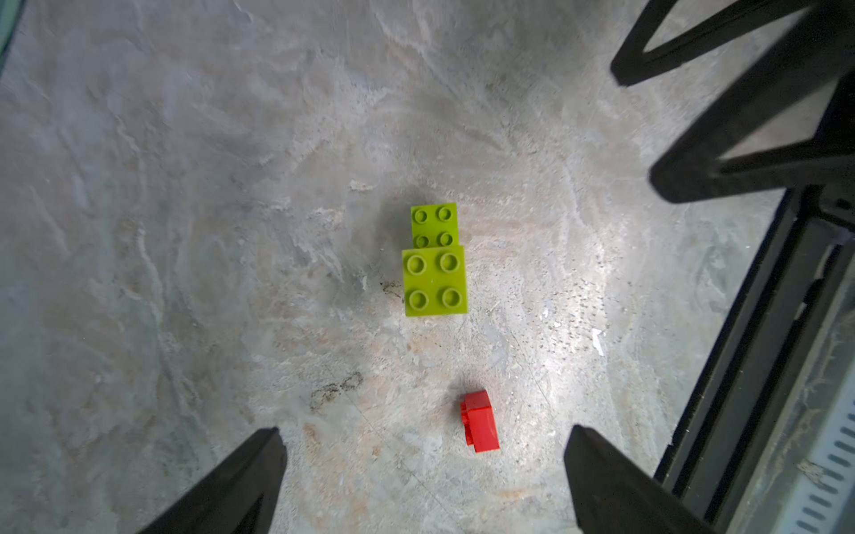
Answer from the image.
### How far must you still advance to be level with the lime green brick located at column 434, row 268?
0.08m

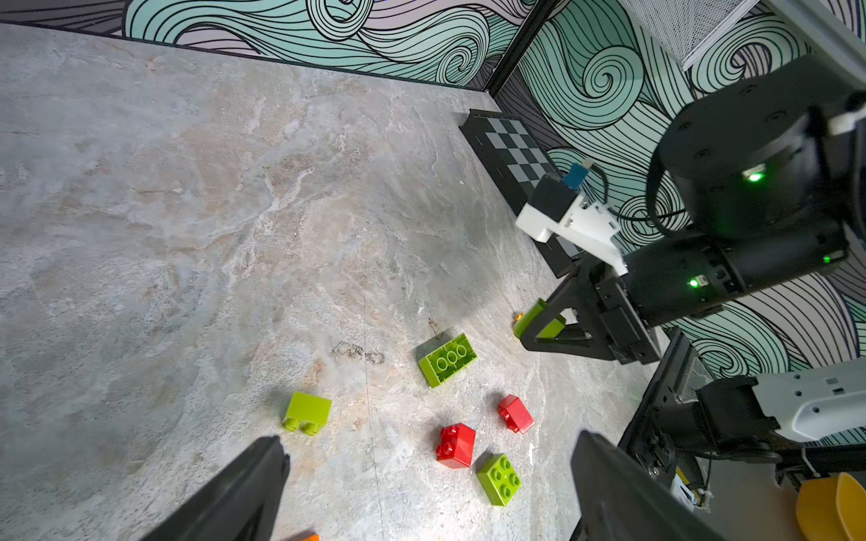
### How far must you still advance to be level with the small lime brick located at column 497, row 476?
0.13m

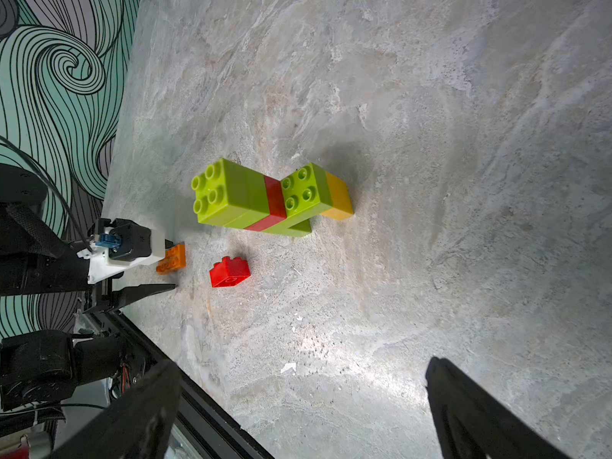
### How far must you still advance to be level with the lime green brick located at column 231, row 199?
0.09m

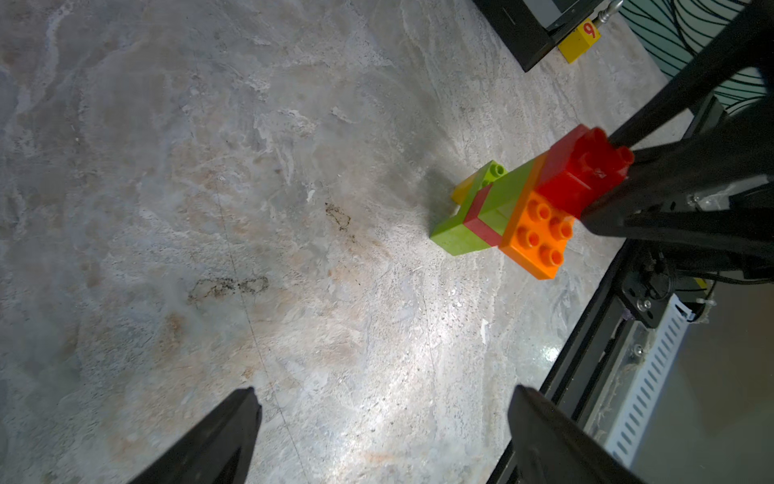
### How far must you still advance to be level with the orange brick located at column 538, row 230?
0.08m

